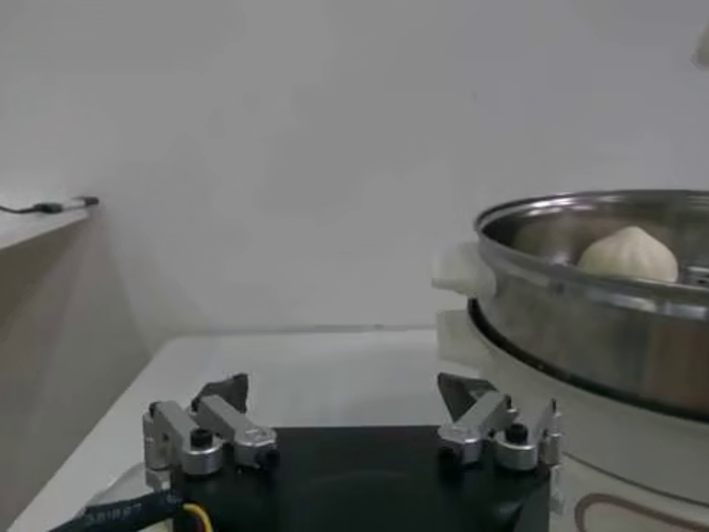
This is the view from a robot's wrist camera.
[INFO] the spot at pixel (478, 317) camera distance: 38cm
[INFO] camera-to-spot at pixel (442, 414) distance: 51cm
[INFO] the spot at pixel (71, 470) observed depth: 45cm
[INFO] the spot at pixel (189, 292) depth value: 71cm
